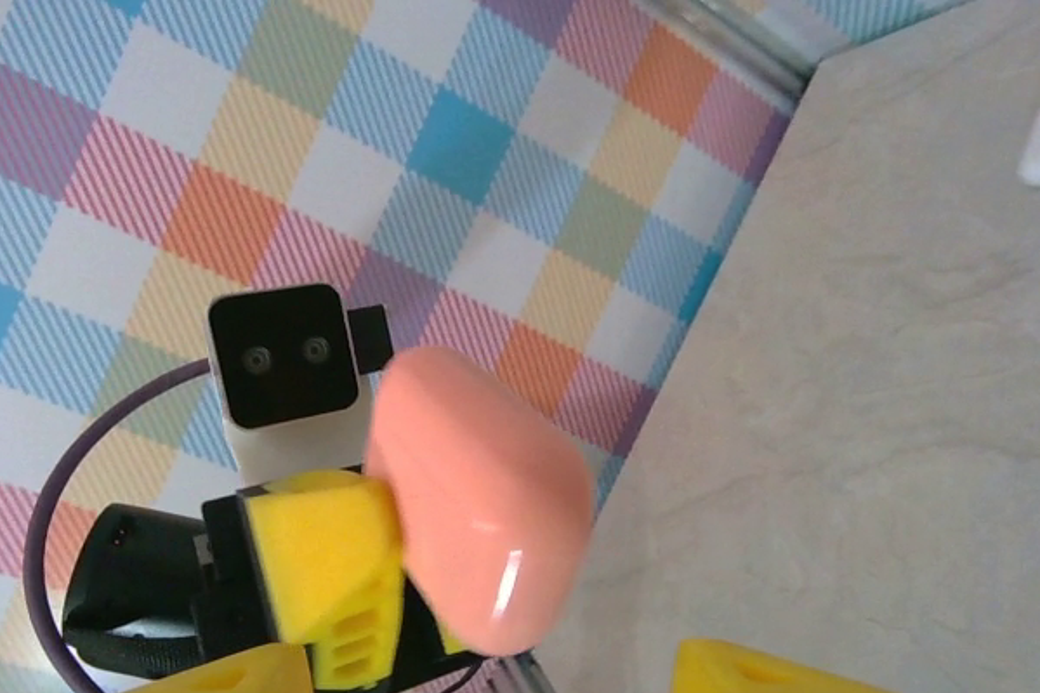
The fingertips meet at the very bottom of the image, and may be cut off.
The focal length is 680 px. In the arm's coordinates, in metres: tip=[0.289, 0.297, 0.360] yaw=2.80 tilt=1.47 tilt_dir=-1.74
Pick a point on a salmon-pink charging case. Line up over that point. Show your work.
Salmon-pink charging case: at (492, 485)
Going straight down, the gripper lands: right of the picture
Gap right in the picture ≈ 0.009 m, after correcting for the viewing angle (in raw pixels, the point is left of the landing spot)
Gap up in the picture ≈ 0.028 m
Picture right, in the arm's axes = (cos(yaw), sin(yaw)) = (cos(2.80), sin(2.80)) = (-0.942, 0.335)
Picture up, in the arm's axes = (-sin(yaw), cos(yaw)) = (-0.335, -0.942)
Move = gap right * picture right + gap up * picture up = 0.009 * (-0.942, 0.335) + 0.028 * (-0.335, -0.942) = (-0.018, -0.023) m
Goal = tip + move = (0.289, 0.297) + (-0.018, -0.023) = (0.271, 0.274) m
Distance to move = sqrt((-0.018)^2 + (-0.023)^2) = 0.029 m
Already lined up (within 0.02 m)? 0.029 >= 0.02, so no
